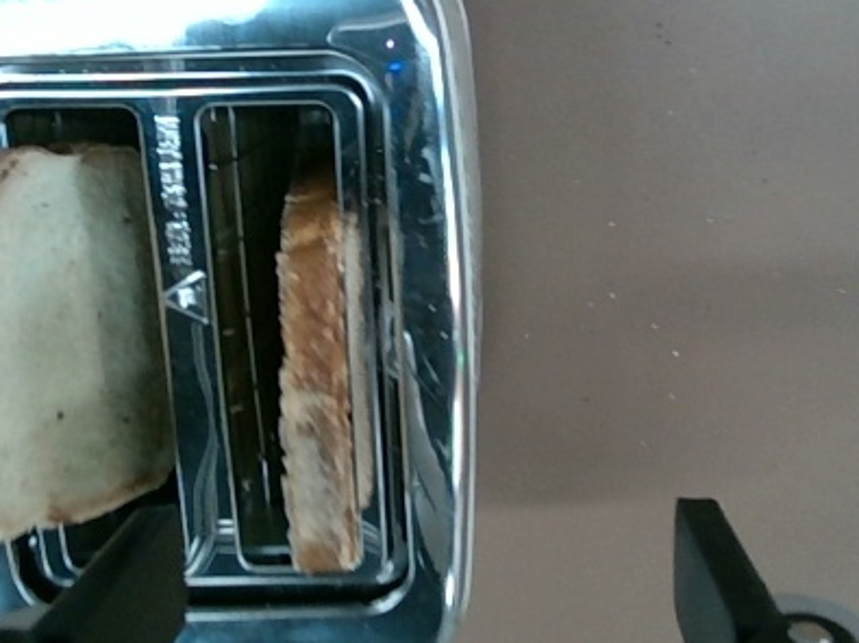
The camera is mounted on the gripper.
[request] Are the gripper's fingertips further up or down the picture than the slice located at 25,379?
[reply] Down
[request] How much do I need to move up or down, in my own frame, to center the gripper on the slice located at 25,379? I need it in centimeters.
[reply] 1.7cm up
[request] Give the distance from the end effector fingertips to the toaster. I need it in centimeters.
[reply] 13.1cm
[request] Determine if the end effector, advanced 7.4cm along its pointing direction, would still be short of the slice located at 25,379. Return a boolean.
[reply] False
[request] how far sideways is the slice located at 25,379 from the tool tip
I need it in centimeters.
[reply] 10.2cm to the left
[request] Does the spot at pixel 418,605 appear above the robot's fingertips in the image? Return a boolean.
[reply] False
